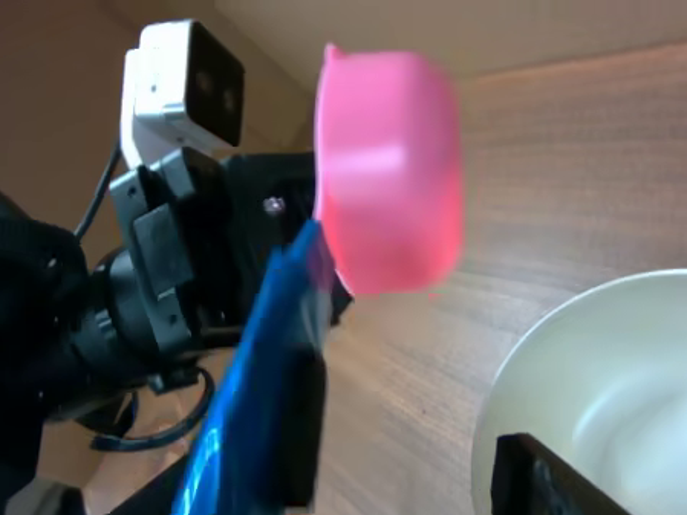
The white bowl seen at (686, 384), left or right of the fingertips, and how much (cm)? Reply in plain English.

Probably 15.6 centimeters to the right.

The pink scoop seen at (387, 170): still ahead of the fingertips after they advance 2 centimeters in the direction they face?

yes

How far away from the viewer does the white bowl seen at (686, 384) sit (cm)? Reply in plain English.

About 24.8 centimeters from the camera.

aim check on the pink scoop seen at (387, 170), tolerance 3 centimeters

no

